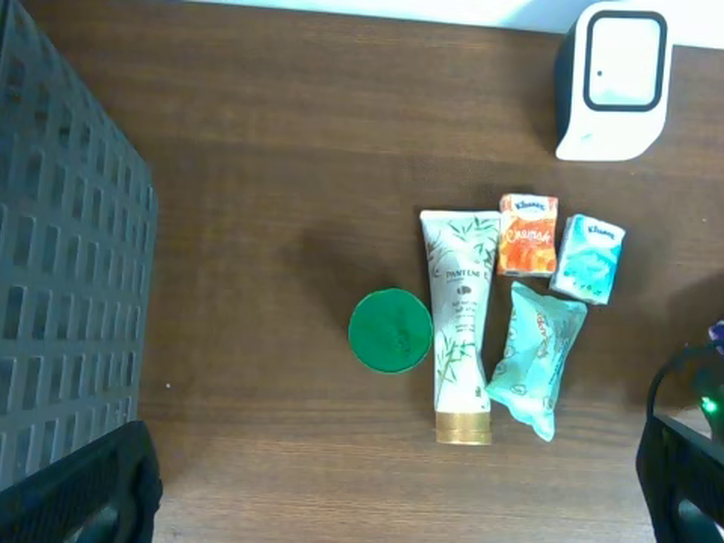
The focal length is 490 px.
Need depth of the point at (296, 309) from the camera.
0.469 metres.
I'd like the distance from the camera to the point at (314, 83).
0.503 metres.
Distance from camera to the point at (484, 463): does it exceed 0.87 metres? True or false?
False.
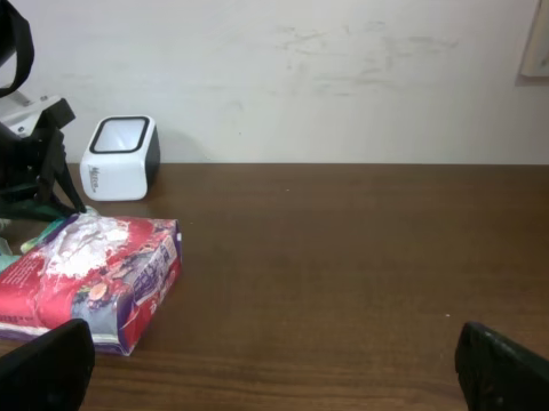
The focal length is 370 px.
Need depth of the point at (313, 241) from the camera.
0.428 metres.
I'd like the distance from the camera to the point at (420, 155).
0.617 metres.
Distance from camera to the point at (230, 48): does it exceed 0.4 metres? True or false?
True.
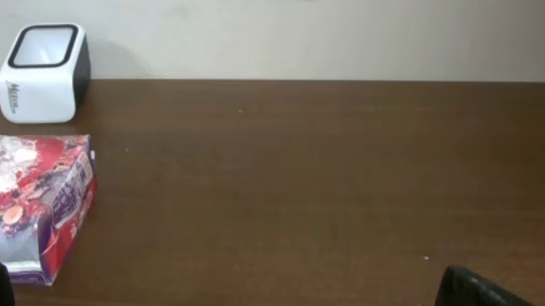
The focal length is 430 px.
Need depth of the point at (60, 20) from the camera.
0.566 metres.
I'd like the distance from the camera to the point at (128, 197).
0.388 metres.
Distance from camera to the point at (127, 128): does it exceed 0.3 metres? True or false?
True.
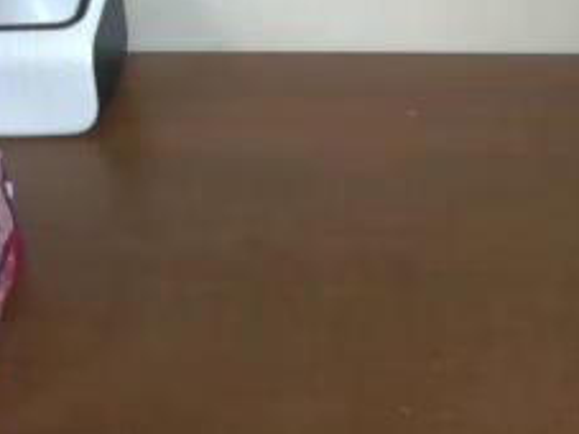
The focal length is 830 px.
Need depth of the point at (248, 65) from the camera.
0.613 metres.
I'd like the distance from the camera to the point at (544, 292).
0.377 metres.
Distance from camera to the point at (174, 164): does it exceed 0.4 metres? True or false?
True.
